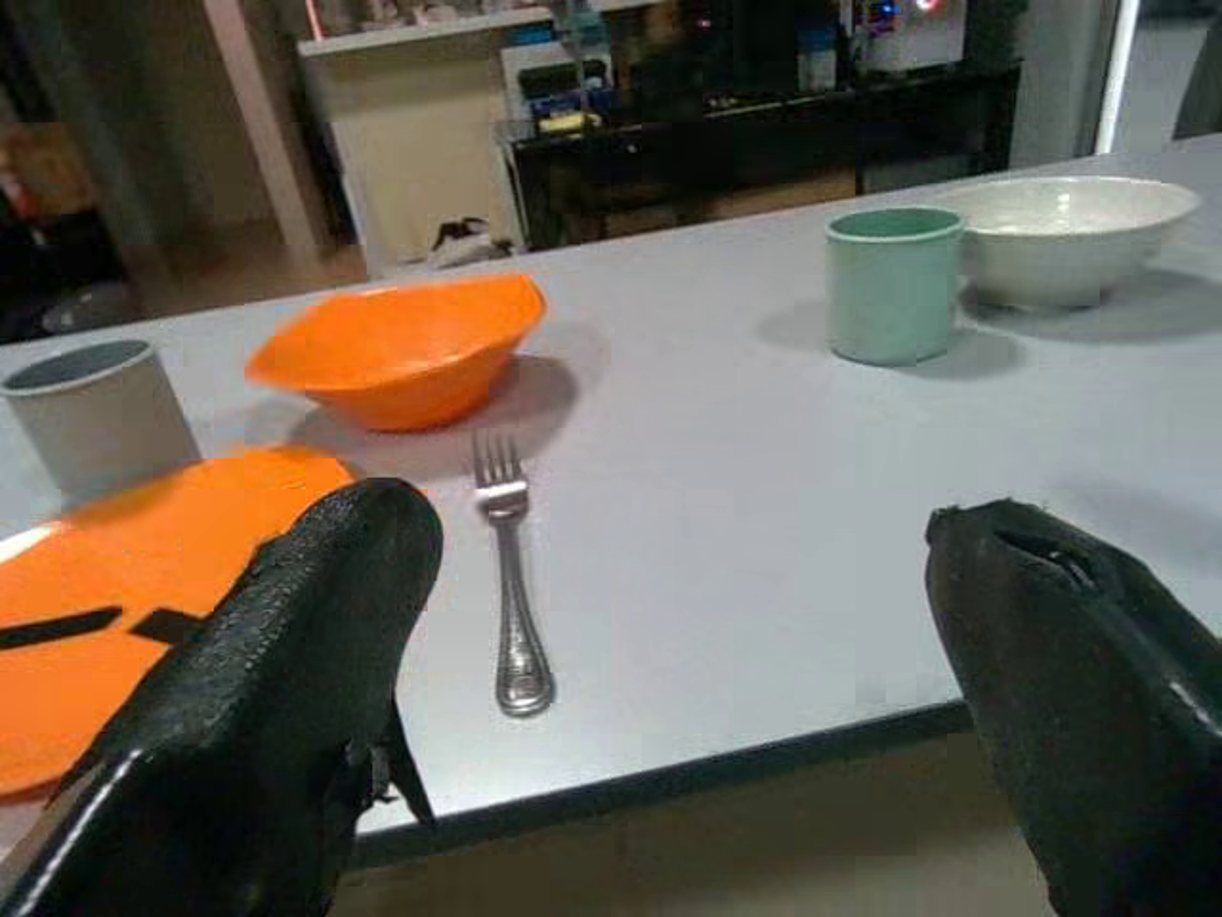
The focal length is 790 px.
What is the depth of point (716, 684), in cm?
27.0
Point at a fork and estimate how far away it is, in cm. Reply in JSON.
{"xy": [503, 495], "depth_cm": 39.4}
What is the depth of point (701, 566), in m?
0.328
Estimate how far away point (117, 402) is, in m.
0.417
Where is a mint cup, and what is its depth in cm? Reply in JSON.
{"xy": [892, 258], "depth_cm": 44.0}
